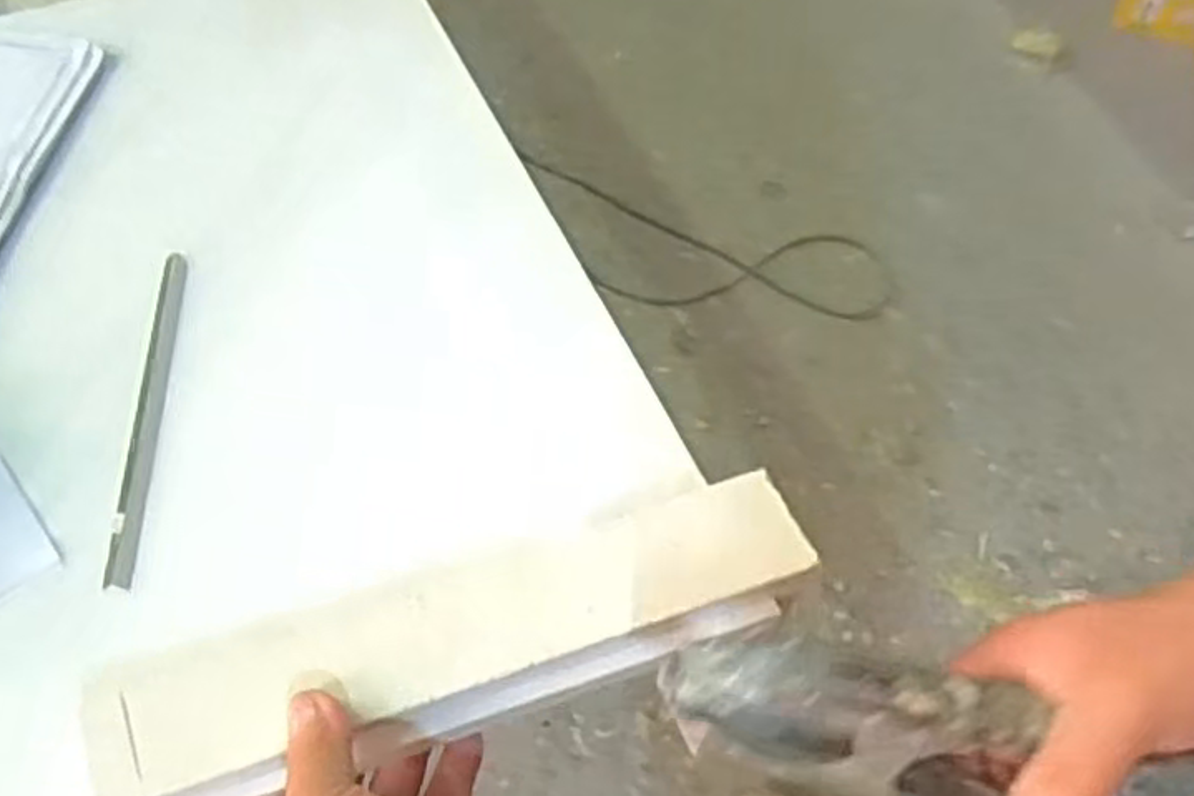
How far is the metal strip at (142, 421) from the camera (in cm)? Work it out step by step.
Opposite edges: (178, 252), (115, 590)
Real size ≈ 16.2 cm
Size in the image = √((178 - 115)² + (590 - 252)²) = 344 px
Focal length ≈ 1050 px
Depth = focal length × real size / size in the image = 1050 × 16.2 / 344 = 49.4 cm
